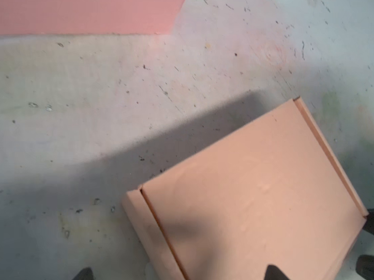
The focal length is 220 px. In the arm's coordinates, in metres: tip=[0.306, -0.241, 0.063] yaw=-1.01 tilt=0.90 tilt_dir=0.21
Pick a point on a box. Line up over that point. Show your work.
Box: at (250, 205)
Where the gripper would land: (164, 273)
Offset right in the picture: about 0.054 m
Offset up in the picture: about 0.031 m
Picture right, in the arm's axes = (cos(yaw), sin(yaw)) = (cos(-1.01), sin(-1.01)) = (0.532, -0.847)
Picture up, in the arm's axes = (-sin(yaw), cos(yaw)) = (0.847, 0.532)
Move = offset right * picture right + offset up * picture up = 0.054 * (0.532, -0.847) + 0.031 * (0.847, 0.532) = (0.055, -0.029) m
Goal = tip + move = (0.306, -0.241) + (0.055, -0.029) = (0.361, -0.270) m
Distance to move = sqrt(0.055^2 + (-0.029)^2) = 0.062 m
Lined up already (within 0.02 m)? 0.062 >= 0.02, so no
